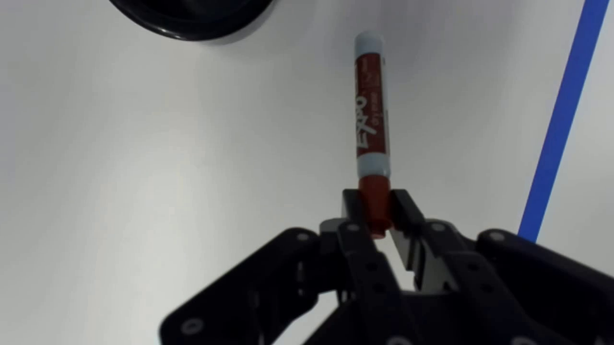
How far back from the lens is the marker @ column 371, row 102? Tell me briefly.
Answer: Around 184 mm.
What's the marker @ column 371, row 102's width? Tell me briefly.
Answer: Maybe 16 mm.
